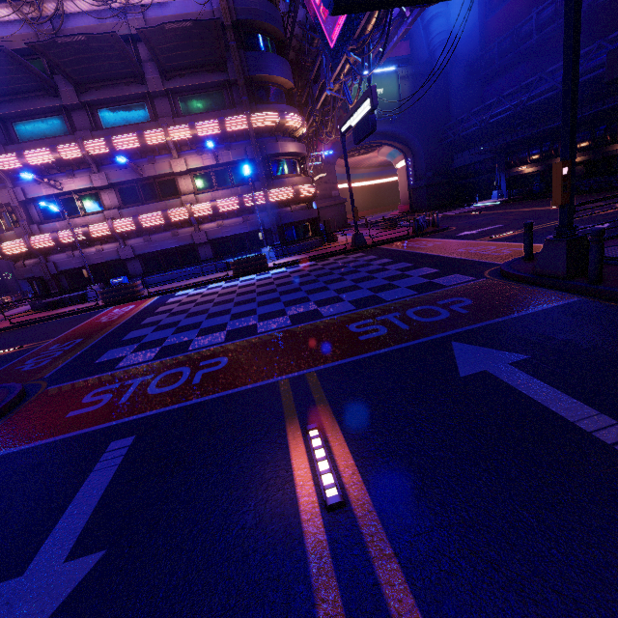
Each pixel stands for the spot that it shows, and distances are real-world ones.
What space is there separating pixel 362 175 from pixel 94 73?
68492 millimetres

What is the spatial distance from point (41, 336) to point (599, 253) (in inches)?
757

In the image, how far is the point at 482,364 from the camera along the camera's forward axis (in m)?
4.64

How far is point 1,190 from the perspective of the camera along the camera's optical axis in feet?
62.0

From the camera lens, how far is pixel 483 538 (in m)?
2.38

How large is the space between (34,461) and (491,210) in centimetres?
3303

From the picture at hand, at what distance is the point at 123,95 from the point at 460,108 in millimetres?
42327

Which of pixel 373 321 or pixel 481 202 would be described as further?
pixel 481 202

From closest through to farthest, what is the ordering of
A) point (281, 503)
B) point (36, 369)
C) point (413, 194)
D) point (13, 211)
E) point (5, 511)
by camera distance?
point (281, 503)
point (5, 511)
point (36, 369)
point (13, 211)
point (413, 194)

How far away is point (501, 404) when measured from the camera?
375 centimetres

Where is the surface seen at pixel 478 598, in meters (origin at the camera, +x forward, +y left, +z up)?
(2.04, -1.12, -1.91)

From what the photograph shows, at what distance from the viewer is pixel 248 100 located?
65.5 ft

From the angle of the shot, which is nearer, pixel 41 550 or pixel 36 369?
pixel 41 550

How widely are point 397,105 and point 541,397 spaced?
48.3 meters

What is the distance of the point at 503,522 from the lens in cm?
246

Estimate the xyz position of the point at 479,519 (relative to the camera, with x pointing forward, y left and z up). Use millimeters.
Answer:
(2516, -1388, -1718)

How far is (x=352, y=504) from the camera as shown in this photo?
9.43 ft

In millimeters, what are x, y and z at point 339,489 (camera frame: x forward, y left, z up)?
(3045, -300, -1775)

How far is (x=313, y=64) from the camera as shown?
25516mm

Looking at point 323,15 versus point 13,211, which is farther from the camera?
point 13,211

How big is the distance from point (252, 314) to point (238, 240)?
14311mm

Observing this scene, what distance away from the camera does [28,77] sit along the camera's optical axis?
16.9 m

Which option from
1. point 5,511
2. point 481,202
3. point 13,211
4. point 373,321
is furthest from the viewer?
point 481,202
